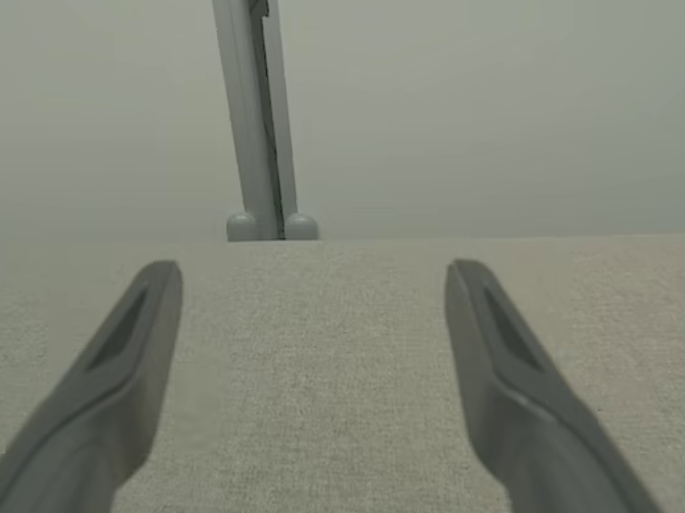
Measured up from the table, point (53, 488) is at 14.4 cm.
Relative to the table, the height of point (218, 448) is 0.0 cm.
